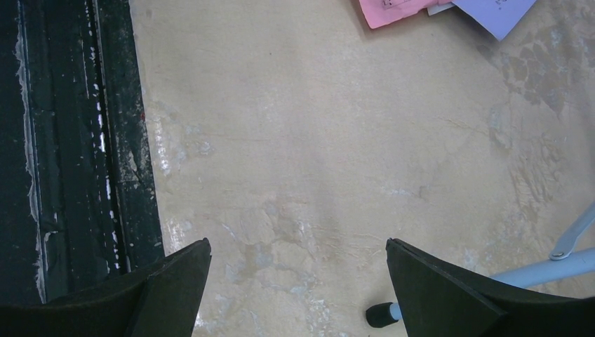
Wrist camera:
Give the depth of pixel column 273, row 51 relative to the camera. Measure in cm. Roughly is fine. 32
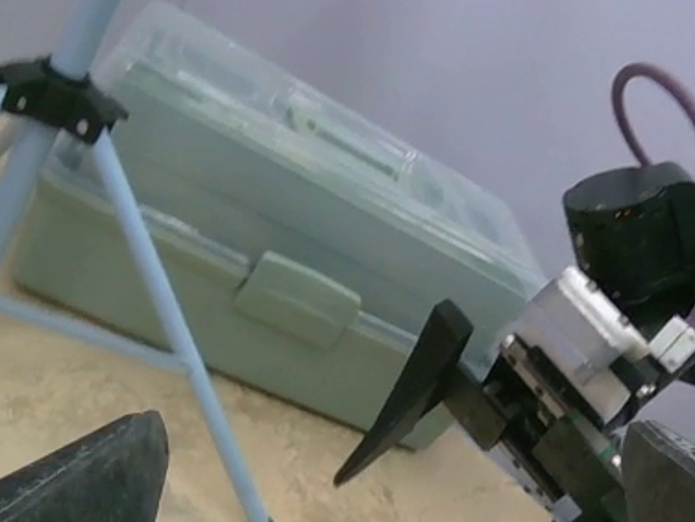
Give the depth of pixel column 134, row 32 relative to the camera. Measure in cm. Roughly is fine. 63
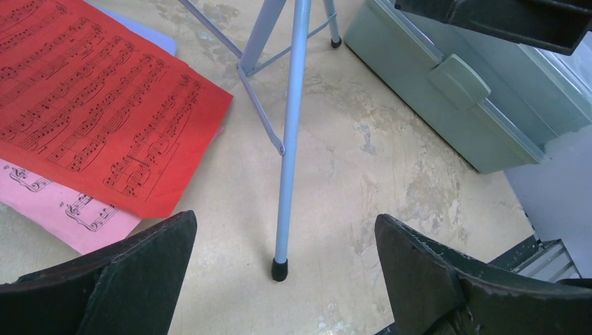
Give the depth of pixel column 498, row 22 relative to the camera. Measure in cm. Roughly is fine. 19
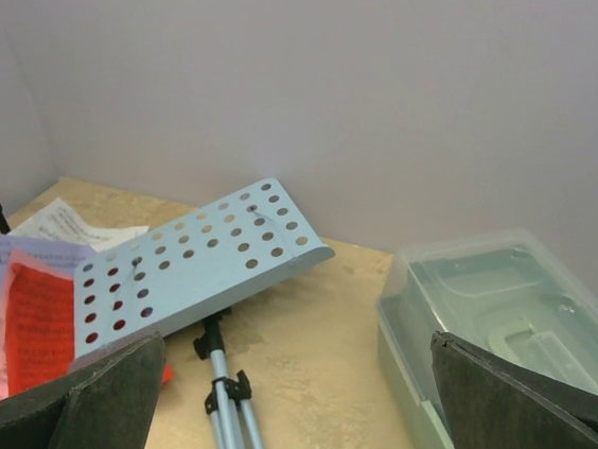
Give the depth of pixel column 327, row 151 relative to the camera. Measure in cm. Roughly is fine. 79
